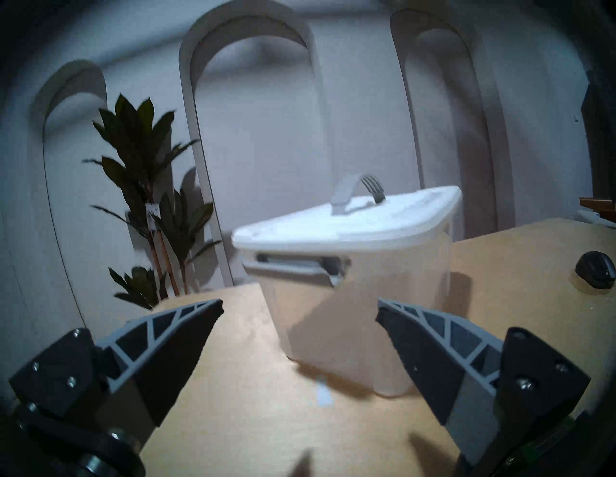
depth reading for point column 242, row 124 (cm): 144
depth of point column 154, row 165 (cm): 109
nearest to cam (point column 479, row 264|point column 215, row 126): point column 479, row 264
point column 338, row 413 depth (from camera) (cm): 19
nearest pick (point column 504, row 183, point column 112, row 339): point column 112, row 339
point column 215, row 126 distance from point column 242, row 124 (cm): 17
